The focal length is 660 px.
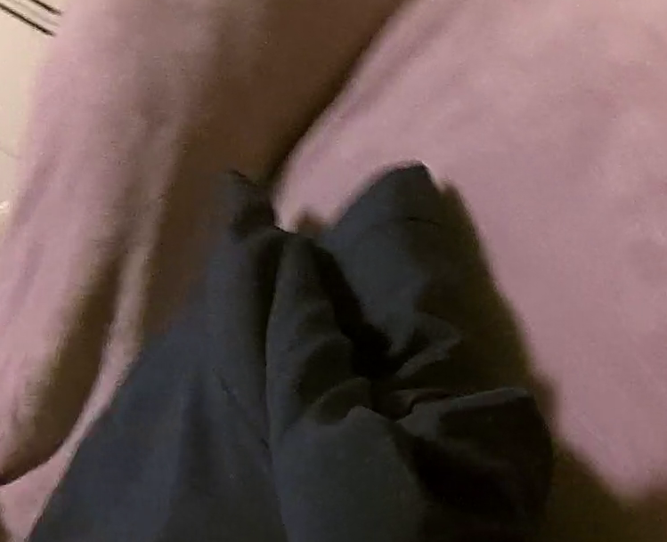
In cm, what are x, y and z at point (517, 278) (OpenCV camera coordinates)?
(6.1, 0.1, 21.5)

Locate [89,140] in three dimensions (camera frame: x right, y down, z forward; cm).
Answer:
(-16.6, -9.4, 42.9)

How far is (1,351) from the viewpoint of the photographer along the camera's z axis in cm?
49.7

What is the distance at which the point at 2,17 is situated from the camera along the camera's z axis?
1.688m

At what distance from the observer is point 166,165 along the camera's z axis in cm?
42.0

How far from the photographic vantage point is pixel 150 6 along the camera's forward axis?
16.01 inches

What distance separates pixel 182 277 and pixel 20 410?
18.0 cm

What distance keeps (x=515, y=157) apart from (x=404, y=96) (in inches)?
4.82

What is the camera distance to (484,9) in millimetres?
338

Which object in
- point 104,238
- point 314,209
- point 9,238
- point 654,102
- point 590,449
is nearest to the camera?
point 590,449

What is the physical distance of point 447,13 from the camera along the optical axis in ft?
1.233

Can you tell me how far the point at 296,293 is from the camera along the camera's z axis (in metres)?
0.178

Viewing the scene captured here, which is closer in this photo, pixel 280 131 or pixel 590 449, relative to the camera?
pixel 590 449

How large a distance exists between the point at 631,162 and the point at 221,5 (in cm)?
29.7

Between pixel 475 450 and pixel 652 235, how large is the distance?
0.096 meters

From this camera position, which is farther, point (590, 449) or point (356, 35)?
point (356, 35)

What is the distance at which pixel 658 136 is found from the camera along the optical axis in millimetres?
191

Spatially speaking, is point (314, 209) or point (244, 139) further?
point (244, 139)

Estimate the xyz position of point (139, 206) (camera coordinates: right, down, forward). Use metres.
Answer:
(-0.128, -0.046, 0.426)

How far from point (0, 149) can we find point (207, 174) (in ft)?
5.539

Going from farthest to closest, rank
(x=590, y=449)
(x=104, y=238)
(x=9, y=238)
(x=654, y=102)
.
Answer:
(x=9, y=238) → (x=104, y=238) → (x=654, y=102) → (x=590, y=449)

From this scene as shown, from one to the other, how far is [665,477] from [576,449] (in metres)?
0.029

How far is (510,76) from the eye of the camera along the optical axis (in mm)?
281
